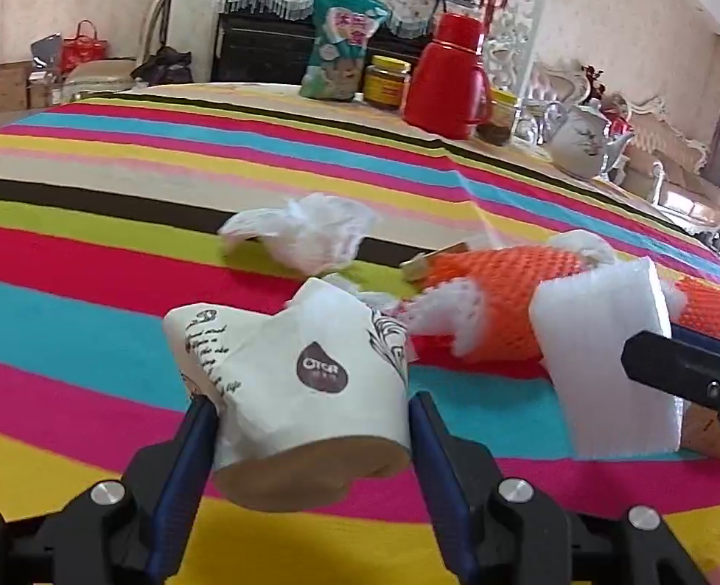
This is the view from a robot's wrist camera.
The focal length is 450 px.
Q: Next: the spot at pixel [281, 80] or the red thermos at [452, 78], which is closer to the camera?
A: the red thermos at [452, 78]
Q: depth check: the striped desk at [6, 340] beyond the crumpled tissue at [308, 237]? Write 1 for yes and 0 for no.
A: 0
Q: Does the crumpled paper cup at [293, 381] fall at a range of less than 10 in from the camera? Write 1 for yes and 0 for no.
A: 1
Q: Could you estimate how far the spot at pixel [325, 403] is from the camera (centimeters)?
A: 10 cm
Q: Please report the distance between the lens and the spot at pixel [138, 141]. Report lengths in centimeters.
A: 48 cm
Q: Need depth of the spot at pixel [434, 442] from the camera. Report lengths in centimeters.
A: 10 cm
